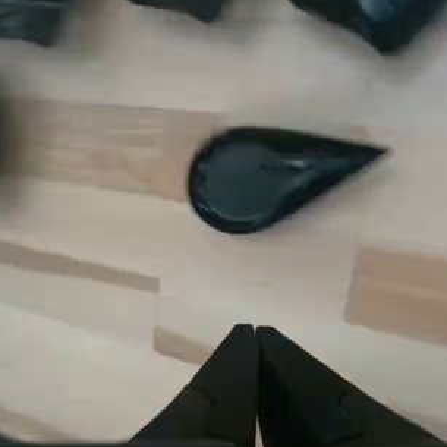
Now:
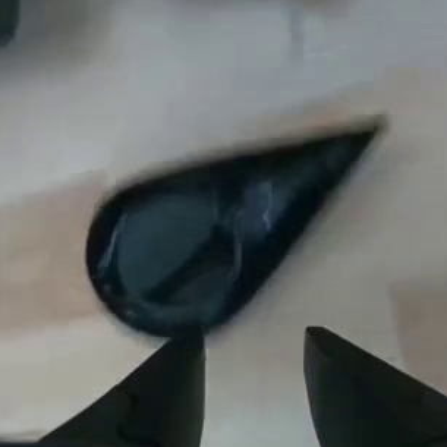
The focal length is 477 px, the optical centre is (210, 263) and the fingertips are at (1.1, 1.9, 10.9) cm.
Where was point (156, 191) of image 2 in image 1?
[251, 138]
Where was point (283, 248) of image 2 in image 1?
[309, 199]
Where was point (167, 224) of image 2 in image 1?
[248, 162]
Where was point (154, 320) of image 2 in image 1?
[216, 218]
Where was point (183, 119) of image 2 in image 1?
[282, 104]
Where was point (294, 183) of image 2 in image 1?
[330, 163]
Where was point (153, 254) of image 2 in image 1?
[231, 177]
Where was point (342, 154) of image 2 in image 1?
[363, 158]
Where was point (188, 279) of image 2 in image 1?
[244, 200]
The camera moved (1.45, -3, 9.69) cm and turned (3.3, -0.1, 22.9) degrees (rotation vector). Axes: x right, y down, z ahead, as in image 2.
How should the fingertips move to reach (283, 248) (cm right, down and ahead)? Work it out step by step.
Same point in image 1: (309, 199)
Lens distortion: small
Without the rotation = (309, 199) rotated by (-3.3, 0.1, -22.9) degrees = (282, 193)
Parallax in y = 193 − 248 = -55 px
Pixels from centre = 193 − 263 = -70 px
Depth = (focal length × move down − pixels from centre × move ahead) ÷ parallax = (477 × (-3) − (-70) × 9.69) ÷ (-55) = (-1431 − (-678.3)) ÷ (-55) = -752.7 ÷ (-55) = 13.7 cm
Right of the camera = (x − centre x) × depth ÷ focal length = (283 − 210) × 13.7 ÷ 477 = 2.1 cm
Down from the camera = (y − centre y) × depth ÷ focal length = (248 − 263) × 13.7 ÷ 477 = -0.4 cm
Offset = (right, down, depth) − fingertips = (2.1, -0.4, 13.7) − (1.1, 1.9, 10.9) = (1.0, -2.3, 2.8) cm
Would closing now pinch that exact spot? no
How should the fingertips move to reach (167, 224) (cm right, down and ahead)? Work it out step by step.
Same point in image 1: (248, 162)
Lens distortion: small
Without the rotation = (248, 162) rotated by (-3.3, 0.1, -22.9) degrees = (212, 183)
Parallax in x = 212 − 167 = 45 px
Pixels from centre = 212 − 210 = 2 px
Depth = (focal length × move right − pixels from centre × move ahead) ÷ parallax = (477 × 1.45 − 2 × 9.69) ÷ 45 = (691.65 − 19.38) ÷ 45 = 672.27 ÷ 45 = 14.9 cm
Right of the camera = (x − centre x) × depth ÷ focal length = (167 − 210) × 14.9 ÷ 477 = -1.3 cm
Down from the camera = (y − centre y) × depth ÷ focal length = (224 − 263) × 14.9 ÷ 477 = -1.2 cm
Offset = (right, down, depth) − fingertips = (-1.3, -1.2, 14.9) − (1.1, 1.9, 10.9) = (-2.4, -3.1, 4.0) cm
Would closing now pinch that exact spot? no
